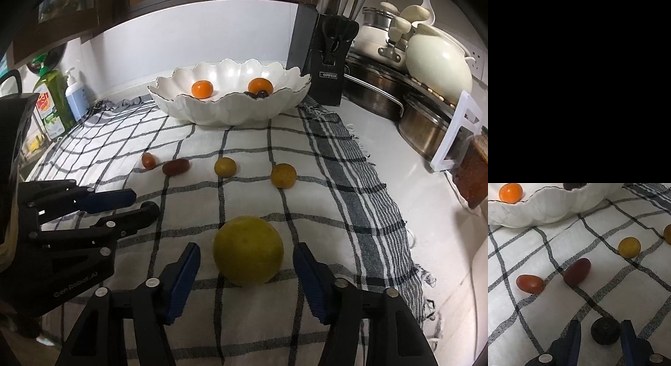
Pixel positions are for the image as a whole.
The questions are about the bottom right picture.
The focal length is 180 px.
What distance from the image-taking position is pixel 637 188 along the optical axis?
0.291m

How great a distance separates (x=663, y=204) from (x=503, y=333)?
0.278 metres

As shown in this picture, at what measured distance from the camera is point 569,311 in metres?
0.150

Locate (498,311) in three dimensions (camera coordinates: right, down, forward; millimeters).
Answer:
(-80, 35, 160)

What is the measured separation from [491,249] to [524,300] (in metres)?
0.112

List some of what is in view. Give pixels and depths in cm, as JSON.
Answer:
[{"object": "white scalloped bowl", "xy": [514, 209], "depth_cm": 17.5}, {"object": "dark berry", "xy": [605, 330], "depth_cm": 12.3}]

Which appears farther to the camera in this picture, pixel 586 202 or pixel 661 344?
pixel 586 202

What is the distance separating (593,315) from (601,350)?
31 millimetres

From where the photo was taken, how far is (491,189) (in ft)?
0.972

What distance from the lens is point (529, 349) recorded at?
132mm

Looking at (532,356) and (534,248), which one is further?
(534,248)

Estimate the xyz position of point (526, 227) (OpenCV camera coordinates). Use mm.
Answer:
(-77, -68, 246)

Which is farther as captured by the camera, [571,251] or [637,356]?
[571,251]

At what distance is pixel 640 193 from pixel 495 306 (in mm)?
278

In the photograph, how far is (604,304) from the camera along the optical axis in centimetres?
15.0

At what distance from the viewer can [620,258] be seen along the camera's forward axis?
18.2cm

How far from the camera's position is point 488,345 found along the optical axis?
0.137 m

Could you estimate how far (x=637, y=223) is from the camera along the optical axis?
219 millimetres
